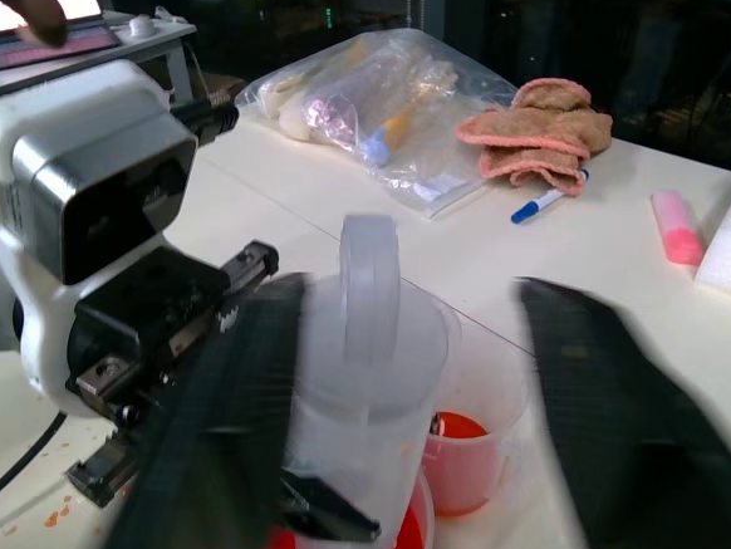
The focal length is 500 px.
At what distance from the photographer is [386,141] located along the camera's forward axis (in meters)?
0.605

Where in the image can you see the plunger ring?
(369, 287)

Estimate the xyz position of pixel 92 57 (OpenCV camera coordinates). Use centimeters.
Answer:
(-60.1, -47.9, 107.2)

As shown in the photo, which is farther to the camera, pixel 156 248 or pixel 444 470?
pixel 444 470

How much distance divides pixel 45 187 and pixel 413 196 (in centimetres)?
45.8

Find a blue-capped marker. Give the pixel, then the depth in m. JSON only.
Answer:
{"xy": [539, 205], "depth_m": 0.503}

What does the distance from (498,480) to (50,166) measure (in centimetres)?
27.8

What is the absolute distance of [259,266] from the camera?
178 millimetres

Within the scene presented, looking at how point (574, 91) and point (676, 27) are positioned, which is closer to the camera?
point (574, 91)

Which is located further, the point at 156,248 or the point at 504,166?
the point at 504,166

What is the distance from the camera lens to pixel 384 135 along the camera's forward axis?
2.005 feet

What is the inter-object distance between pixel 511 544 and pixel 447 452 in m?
0.071

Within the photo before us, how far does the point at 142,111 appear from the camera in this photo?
4.76 inches

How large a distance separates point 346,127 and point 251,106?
16.0 cm

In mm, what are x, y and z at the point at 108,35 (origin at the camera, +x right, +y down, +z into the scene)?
(-599, -558, 1138)

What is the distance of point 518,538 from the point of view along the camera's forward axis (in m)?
0.275

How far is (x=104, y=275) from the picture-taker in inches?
5.68

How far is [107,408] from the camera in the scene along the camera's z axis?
0.142 m

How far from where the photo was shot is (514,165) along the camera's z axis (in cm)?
51.4
